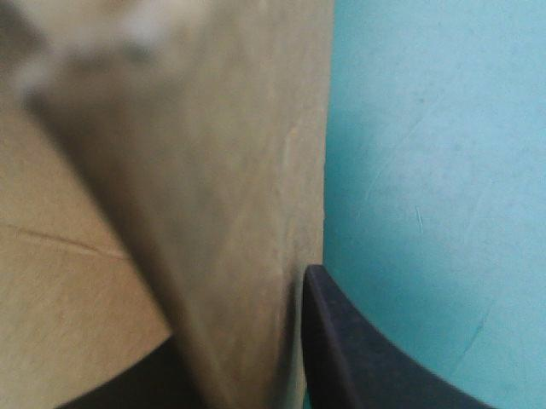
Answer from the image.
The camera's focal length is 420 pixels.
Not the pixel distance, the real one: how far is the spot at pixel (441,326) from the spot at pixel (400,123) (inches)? 3.9 inches
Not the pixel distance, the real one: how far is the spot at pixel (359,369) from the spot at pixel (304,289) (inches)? 1.5 inches
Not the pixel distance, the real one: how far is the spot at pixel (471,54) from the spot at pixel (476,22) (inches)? 0.6 inches
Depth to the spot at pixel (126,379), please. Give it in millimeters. 66 millimeters
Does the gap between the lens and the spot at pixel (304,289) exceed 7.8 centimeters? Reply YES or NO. YES
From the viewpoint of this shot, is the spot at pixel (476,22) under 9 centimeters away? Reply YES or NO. NO
